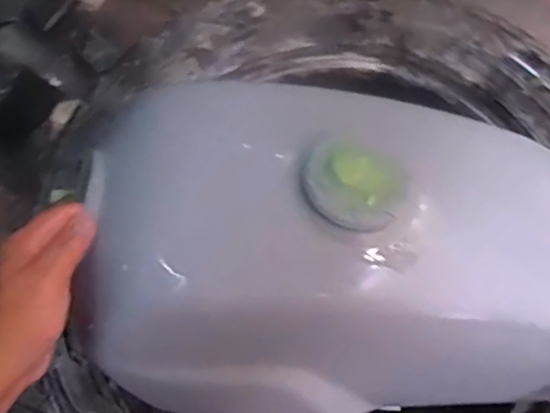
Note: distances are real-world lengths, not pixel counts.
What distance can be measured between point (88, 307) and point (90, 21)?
0.634 meters

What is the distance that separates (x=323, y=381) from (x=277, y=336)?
74 mm

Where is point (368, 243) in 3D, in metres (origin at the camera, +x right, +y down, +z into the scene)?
(0.065, 0.026, 0.421)

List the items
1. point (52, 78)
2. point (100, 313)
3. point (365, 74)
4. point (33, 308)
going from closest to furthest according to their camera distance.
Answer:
point (33, 308) → point (100, 313) → point (365, 74) → point (52, 78)

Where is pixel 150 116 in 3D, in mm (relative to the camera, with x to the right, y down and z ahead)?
(-97, -69, 471)

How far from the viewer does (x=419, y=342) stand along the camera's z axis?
477 millimetres

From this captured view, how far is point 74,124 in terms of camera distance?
653mm

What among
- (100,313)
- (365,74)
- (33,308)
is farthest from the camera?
(365,74)

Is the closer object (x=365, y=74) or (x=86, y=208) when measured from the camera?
(x=86, y=208)

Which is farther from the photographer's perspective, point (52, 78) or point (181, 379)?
point (52, 78)

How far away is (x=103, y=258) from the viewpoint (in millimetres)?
438

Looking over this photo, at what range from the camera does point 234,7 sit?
2.286 ft

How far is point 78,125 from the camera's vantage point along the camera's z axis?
653mm

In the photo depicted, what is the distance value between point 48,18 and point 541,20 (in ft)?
4.897

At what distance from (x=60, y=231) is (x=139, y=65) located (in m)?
0.295

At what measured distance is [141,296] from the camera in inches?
16.82

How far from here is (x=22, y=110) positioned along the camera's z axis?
2.957ft

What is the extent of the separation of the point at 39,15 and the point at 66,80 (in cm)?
11.8

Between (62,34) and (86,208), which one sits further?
(62,34)

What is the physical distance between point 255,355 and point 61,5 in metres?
0.726

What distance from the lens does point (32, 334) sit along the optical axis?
398 mm

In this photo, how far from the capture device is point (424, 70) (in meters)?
0.694

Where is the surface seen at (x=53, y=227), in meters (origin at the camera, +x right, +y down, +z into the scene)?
(-0.156, 0.015, 0.424)
